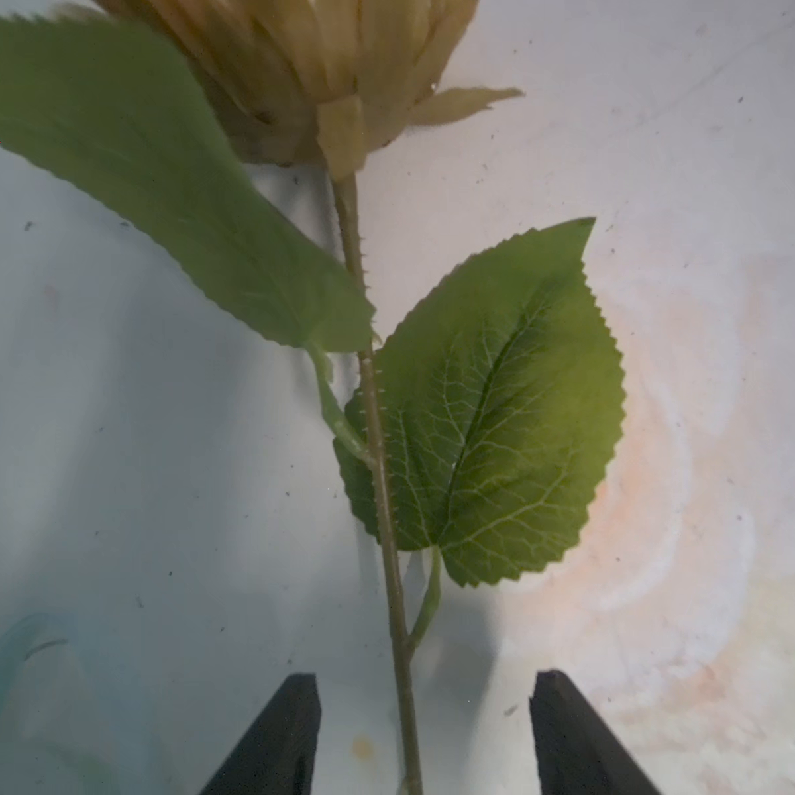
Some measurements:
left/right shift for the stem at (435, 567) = right: 0.3 centimeters
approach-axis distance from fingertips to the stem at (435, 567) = 2.8 centimeters
